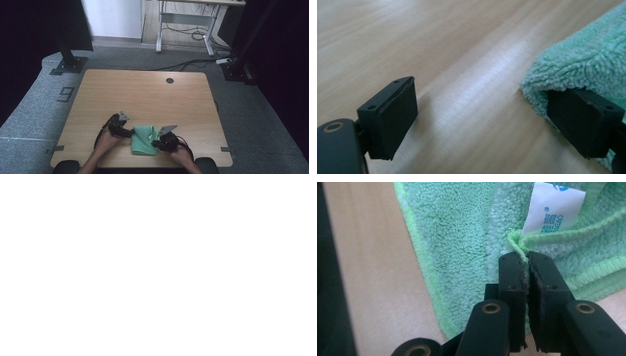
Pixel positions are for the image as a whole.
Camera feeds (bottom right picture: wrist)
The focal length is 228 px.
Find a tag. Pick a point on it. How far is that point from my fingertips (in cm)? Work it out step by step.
Where the fingertips would meet: pixel (521, 271), depth: about 11.2 cm
Tag: pixel (554, 207), depth: about 9.4 cm
Ahead = object depth - fingertip depth = 9.4 - 11.2 = -1.8 cm
Right of the fingertips: about 1.2 cm
Down from the fingertips: about -2.7 cm
Straight-line distance = sqrt(ahead^2 + right^2 + down^2) = sqrt((-1.8)^2 + 1.2^2 + (-2.7)^2) = 3.5 cm
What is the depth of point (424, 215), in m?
0.115
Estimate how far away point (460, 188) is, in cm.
11.8
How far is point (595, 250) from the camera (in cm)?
9.3
